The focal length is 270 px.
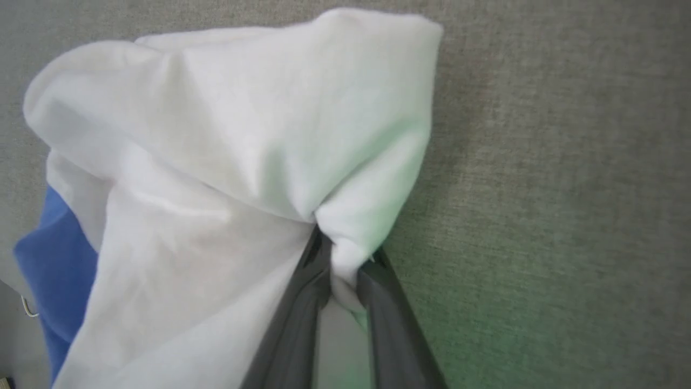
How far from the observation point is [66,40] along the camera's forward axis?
0.571ft

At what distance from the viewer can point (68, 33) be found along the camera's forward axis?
175mm
